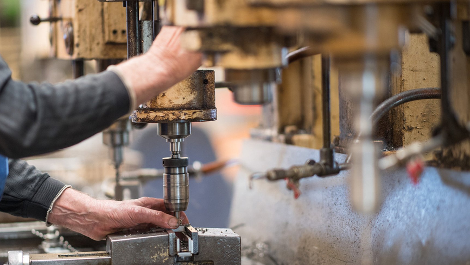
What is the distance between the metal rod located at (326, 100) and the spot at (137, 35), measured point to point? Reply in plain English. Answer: It's about 1.0 ft.
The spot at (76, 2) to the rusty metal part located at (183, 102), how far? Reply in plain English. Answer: Around 1.7 ft, point to point.
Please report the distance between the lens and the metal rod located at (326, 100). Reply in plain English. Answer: It's 4.7 ft away.
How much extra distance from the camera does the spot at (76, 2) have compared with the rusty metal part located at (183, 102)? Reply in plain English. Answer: Roughly 1.4 ft farther from the camera.
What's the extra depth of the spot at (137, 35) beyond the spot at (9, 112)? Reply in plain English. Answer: Around 0.8 ft, I think.
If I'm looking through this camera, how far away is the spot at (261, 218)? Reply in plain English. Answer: About 5.8 ft from the camera.
